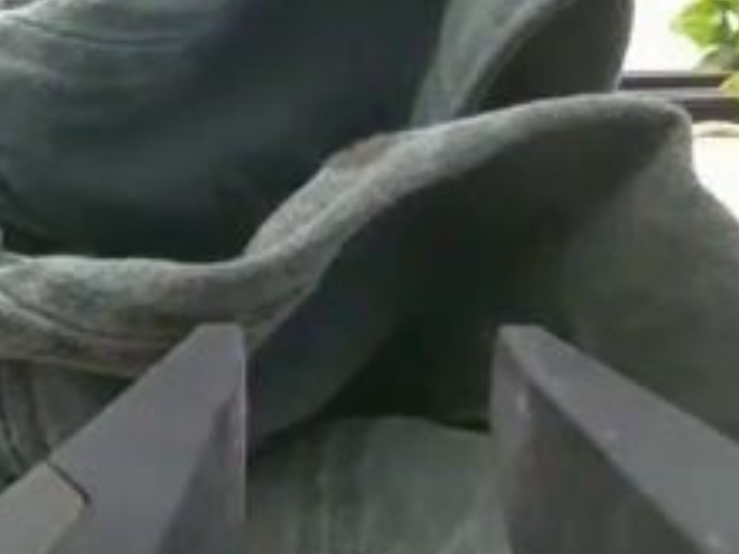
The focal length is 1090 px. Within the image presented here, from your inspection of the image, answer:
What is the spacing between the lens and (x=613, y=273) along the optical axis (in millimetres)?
157

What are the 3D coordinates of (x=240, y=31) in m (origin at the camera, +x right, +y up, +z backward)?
(-0.021, 0.040, -0.176)

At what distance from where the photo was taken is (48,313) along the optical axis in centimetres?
14.2

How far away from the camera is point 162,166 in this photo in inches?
6.84

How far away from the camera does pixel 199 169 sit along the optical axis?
17.5 centimetres

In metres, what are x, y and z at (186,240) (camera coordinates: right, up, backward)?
(-0.030, 0.006, -0.177)

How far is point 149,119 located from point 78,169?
15mm

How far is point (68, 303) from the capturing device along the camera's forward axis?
14.1cm

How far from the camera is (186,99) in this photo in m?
0.173

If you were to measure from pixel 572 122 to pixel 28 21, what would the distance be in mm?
89

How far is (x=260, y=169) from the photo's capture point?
0.588 feet

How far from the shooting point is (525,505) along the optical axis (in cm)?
9.8

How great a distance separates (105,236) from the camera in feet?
0.577

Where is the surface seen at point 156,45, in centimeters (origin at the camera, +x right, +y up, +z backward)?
(-3.5, 3.8, -17.6)
